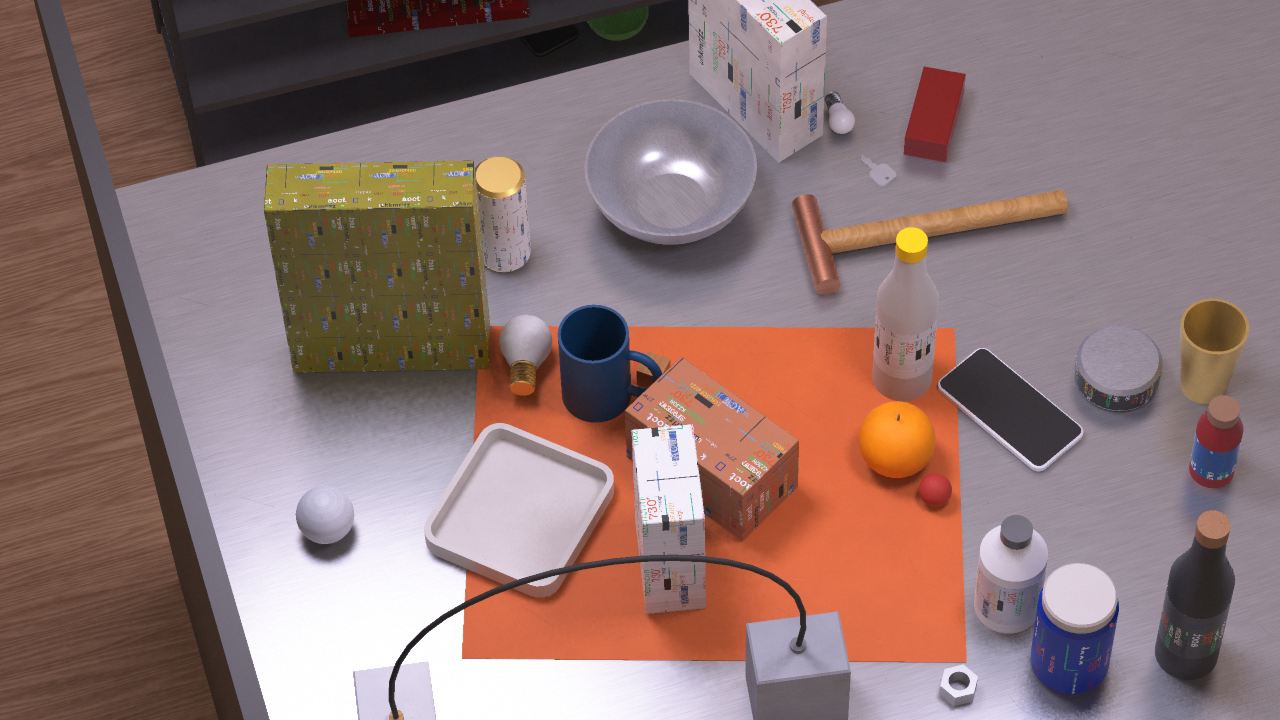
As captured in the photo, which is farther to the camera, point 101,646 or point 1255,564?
point 101,646

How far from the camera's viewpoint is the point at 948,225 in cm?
362.9

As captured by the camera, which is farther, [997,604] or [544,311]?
[544,311]

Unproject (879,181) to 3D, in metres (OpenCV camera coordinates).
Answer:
(0.249, -0.186, 3.685)

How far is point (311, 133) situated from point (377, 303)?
130.3cm

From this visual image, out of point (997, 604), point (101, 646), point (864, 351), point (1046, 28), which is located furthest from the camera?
point (101, 646)

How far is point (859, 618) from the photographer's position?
11.125ft

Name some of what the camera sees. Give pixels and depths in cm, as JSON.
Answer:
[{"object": "ball", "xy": [324, 514], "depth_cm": 340.9}, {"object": "bottle", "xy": [906, 322], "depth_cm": 341.8}]

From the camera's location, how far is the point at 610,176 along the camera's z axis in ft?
12.046

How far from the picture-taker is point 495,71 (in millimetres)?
4786

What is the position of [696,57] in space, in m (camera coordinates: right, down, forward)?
(0.060, -0.319, 3.736)

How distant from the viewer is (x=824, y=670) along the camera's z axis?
324.1 cm

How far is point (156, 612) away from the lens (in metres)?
4.335

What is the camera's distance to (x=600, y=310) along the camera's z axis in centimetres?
347.9

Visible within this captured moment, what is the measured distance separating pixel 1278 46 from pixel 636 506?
3.030 feet

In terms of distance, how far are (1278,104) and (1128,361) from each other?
1.309 feet

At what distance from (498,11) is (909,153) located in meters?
1.062

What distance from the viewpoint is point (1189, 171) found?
3.687 meters
